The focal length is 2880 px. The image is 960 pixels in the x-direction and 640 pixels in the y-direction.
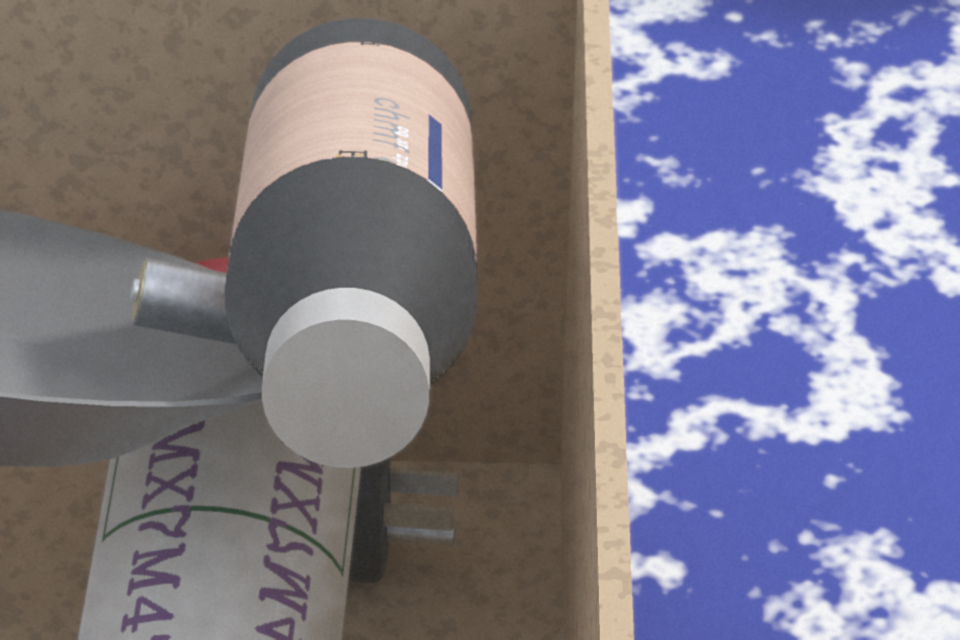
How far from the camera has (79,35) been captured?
0.669m

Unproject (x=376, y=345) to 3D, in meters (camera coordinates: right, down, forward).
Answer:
(-0.018, 0.005, 0.511)

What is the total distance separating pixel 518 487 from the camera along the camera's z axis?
74.0cm

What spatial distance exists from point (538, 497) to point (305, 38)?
168 millimetres

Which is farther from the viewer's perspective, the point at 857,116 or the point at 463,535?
the point at 857,116

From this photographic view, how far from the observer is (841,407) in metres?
0.771

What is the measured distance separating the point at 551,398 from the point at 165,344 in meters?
0.134

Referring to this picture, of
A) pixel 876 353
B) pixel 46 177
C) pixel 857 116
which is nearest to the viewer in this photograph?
pixel 46 177

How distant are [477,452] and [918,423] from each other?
11.9 centimetres

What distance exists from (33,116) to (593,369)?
0.723ft

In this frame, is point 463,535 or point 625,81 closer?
point 463,535

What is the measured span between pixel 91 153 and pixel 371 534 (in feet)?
0.372

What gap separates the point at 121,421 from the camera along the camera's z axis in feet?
1.767

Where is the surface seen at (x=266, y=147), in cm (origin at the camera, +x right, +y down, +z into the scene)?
(-4.3, -3.4, 57.4)

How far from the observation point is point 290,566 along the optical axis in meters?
0.613

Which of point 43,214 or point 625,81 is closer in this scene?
point 43,214

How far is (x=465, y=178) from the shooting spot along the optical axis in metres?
0.579

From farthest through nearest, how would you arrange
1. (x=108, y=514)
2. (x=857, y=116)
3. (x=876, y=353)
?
(x=857, y=116), (x=876, y=353), (x=108, y=514)

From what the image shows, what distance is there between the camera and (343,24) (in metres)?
0.618

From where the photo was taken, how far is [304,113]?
576 millimetres

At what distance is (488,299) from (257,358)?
179mm

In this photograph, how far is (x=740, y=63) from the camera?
905mm

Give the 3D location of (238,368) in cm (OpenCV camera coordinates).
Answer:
(-5.1, 1.0, 61.0)
